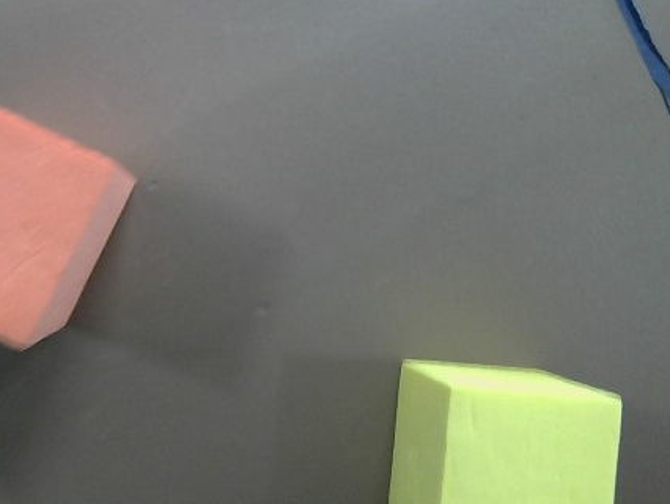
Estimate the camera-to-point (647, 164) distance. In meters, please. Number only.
0.317
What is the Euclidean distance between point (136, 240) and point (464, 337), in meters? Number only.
0.137
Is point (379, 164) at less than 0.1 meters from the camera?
No
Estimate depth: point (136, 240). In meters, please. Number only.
0.277
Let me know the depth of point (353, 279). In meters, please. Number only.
0.293
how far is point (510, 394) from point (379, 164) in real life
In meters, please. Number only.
0.104
